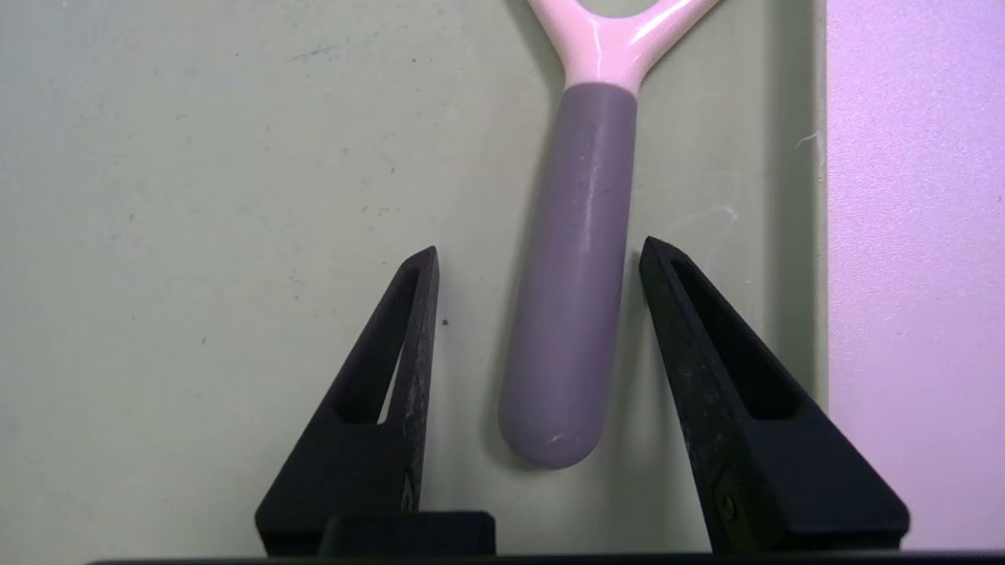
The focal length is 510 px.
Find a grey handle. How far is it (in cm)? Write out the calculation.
Position in the image: (560, 362)
Edge pixels: (525, 267), (621, 283)
Apparent size = sqrt((621 - 525)^2 + (283 - 267)^2) = 97 px
Physical size: about 2.4 cm
Distance = focal length * physical size / apparent size = 510 * 2.4 / 97 = 12.6 cm
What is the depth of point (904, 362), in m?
0.13
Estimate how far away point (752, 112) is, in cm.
13.6
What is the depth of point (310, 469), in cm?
6.7
